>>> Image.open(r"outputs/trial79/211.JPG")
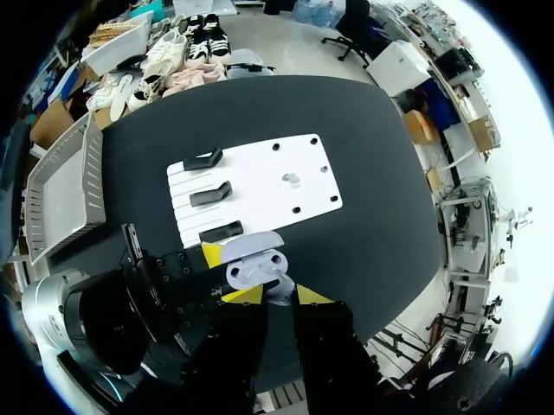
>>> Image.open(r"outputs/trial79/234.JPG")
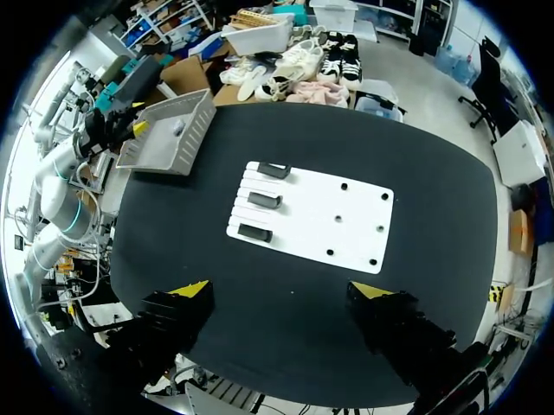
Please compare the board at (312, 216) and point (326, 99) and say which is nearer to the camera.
Between point (326, 99) and the board at (312, 216), the nearer to the camera turns out to be the board at (312, 216).
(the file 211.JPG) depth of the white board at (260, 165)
The white board at (260, 165) is at a depth of 30.9 cm.
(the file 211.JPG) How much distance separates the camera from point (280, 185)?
From where the picture was taken, point (280, 185) is about 31.5 cm away.
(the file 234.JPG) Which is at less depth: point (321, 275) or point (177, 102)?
Of point (321, 275) and point (177, 102), the shallower in depth is point (321, 275).
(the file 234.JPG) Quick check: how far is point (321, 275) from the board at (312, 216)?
distance from point (321, 275) to the board at (312, 216) is roughly 10.7 cm
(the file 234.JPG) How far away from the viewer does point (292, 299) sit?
By my estimate, point (292, 299) is 31.1 cm from the camera.
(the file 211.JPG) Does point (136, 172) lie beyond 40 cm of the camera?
no
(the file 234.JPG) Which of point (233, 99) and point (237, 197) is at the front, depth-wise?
From the camera's viewpoint, the closer of point (233, 99) and point (237, 197) is point (237, 197).
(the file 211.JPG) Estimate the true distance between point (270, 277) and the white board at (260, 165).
The actual distance between point (270, 277) and the white board at (260, 165) is close to 22.2 cm.
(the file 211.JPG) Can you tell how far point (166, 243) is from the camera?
Point (166, 243) is at a depth of 26.5 cm.
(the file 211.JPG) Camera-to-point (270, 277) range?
Measured from the camera, point (270, 277) is 13.8 cm away.
